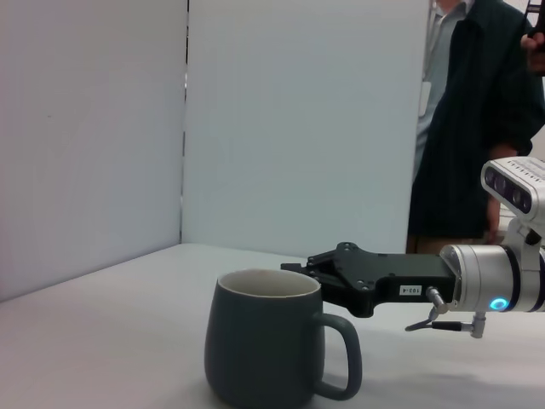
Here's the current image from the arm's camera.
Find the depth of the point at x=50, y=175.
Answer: Roughly 63.6cm.
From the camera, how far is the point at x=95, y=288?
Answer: Roughly 66.2cm.
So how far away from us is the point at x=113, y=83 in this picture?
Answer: Roughly 72.3cm.
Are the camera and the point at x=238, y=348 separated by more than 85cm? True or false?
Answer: False.
